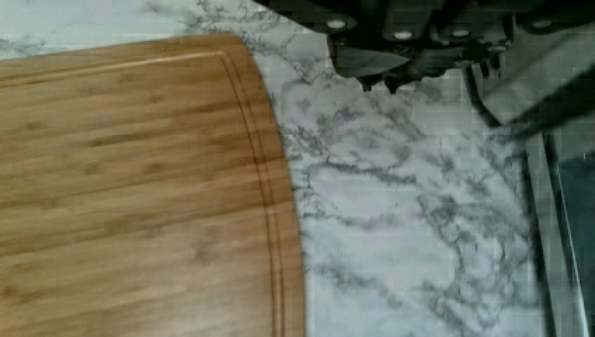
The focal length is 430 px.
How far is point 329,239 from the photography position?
0.375 metres

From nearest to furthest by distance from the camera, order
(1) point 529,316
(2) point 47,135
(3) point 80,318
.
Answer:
(3) point 80,318 → (2) point 47,135 → (1) point 529,316

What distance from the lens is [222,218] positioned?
351mm

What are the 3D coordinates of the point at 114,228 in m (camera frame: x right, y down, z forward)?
(-0.148, 0.050, 0.339)

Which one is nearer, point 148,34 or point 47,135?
point 47,135

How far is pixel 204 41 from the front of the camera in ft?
1.260

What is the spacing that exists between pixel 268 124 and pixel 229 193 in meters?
0.068

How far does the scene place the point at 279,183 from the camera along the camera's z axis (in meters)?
0.364

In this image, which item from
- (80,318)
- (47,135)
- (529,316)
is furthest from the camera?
(529,316)

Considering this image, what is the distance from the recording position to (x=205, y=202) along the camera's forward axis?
0.352m

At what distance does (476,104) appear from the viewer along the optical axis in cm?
42.4

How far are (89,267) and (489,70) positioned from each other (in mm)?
362

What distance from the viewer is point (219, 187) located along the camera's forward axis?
35.7 cm

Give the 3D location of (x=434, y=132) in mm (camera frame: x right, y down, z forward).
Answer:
(123, -30, 411)

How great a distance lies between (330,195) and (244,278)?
0.103 meters

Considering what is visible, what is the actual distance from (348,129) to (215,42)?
0.143 metres

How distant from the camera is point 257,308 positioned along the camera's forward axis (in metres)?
0.339

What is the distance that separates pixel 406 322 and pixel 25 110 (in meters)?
0.359

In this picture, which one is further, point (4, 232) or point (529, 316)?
point (529, 316)

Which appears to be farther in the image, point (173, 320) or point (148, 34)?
point (148, 34)

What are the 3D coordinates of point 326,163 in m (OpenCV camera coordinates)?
(0.020, 0.000, 0.392)

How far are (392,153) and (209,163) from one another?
16.6cm

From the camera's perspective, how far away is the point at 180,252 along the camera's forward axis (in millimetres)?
341
